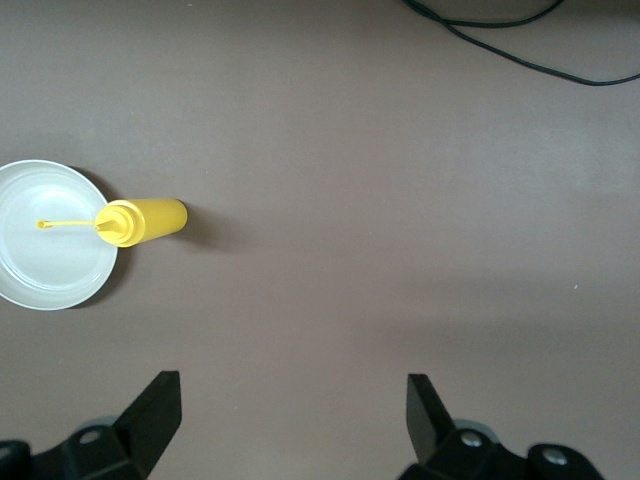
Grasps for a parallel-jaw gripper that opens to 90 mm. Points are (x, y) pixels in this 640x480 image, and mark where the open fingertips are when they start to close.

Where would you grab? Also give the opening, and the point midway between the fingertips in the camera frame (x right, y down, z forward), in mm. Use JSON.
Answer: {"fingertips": [[84, 201], [156, 245]], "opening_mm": 84, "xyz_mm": [-204, -18, 389]}

